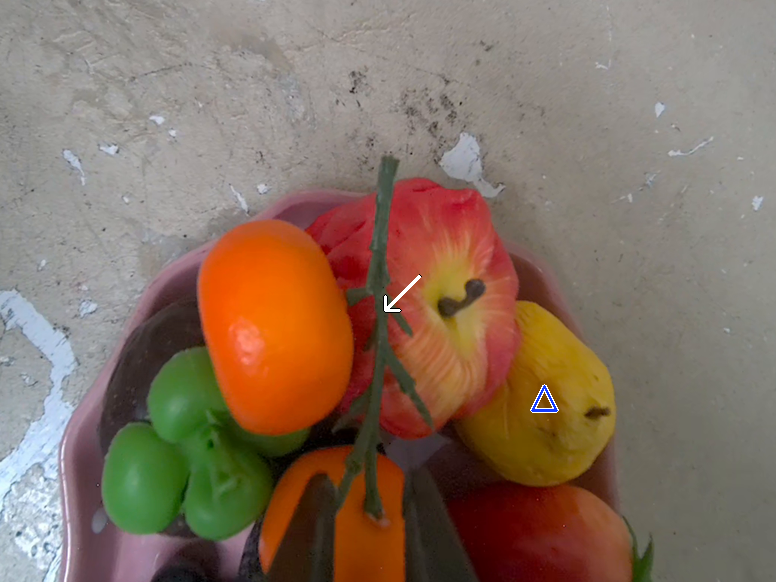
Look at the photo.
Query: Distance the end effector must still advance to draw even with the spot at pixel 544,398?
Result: 0.052 m
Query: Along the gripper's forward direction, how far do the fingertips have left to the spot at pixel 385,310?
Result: 0.037 m
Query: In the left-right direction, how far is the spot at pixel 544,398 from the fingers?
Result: right: 0.054 m
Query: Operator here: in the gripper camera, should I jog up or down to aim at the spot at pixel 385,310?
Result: up
